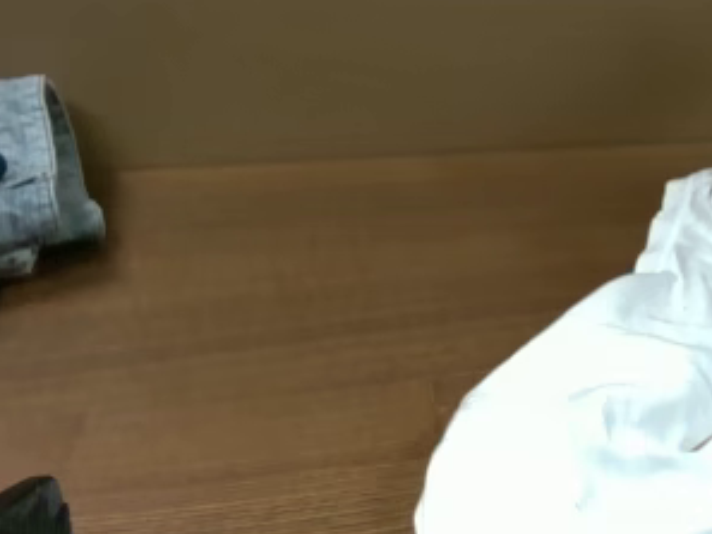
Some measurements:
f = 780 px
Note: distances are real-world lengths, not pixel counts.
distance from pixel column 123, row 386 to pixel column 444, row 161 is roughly 12.5 inches
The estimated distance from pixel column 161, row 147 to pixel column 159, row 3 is 4.3 inches.
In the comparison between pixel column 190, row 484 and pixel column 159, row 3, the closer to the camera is pixel column 190, row 484.
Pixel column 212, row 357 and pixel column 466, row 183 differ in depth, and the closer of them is pixel column 212, row 357.
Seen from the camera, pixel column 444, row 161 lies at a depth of 24.1 inches.
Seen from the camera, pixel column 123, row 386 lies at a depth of 15.5 inches.
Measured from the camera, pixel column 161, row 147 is 23.8 inches away.
